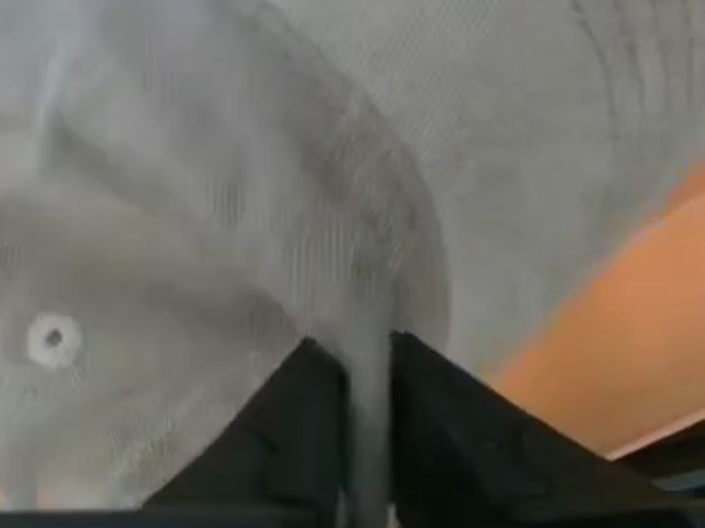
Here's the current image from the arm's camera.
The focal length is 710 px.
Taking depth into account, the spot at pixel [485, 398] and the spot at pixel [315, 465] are 24 millimetres apart.
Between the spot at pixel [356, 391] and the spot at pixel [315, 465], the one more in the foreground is the spot at pixel [315, 465].
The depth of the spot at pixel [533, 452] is 69 millimetres.
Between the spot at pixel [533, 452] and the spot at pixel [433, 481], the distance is 15 millimetres.
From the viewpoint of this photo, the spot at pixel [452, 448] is 73 millimetres away.
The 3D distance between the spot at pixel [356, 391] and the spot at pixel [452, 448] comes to 23 millimetres.
